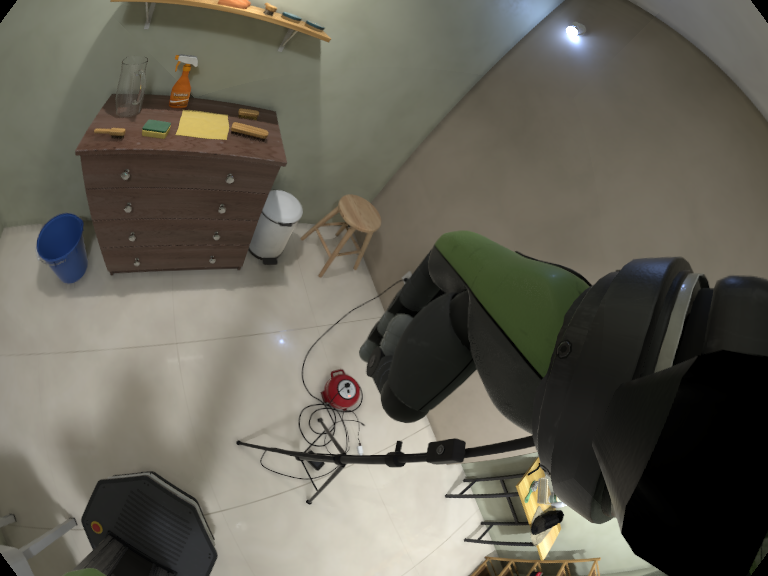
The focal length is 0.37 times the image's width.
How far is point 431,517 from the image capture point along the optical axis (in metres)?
1.303

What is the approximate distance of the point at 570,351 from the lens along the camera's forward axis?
1.78 inches

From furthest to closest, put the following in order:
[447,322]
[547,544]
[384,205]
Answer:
[384,205], [547,544], [447,322]

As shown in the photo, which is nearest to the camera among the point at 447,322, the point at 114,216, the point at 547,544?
the point at 447,322

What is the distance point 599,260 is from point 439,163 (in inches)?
40.78

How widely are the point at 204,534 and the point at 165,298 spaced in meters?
1.094

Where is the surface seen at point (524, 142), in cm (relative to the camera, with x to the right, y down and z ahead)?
(68.5, -71.0, 112.6)

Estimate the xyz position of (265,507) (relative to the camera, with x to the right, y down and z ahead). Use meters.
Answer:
(-0.535, 0.991, 0.917)

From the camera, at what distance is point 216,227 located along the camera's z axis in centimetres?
107.1

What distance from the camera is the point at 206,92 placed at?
820 millimetres

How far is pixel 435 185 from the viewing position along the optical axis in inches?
61.69

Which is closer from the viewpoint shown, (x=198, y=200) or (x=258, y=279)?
(x=198, y=200)

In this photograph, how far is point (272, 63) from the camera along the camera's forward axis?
0.845 meters

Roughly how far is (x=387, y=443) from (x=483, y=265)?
5.359 feet

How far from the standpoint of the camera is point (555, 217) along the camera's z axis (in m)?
1.066

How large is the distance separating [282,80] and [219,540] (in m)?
2.025

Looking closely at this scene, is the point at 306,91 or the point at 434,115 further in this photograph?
the point at 434,115

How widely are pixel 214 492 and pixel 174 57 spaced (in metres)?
1.792

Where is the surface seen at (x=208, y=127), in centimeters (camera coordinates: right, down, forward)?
(-65.0, -59.5, 78.0)

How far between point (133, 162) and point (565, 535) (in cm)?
279.0

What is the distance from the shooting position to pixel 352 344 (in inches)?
65.93

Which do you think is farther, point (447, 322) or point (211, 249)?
point (211, 249)

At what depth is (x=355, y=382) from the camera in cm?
143.7
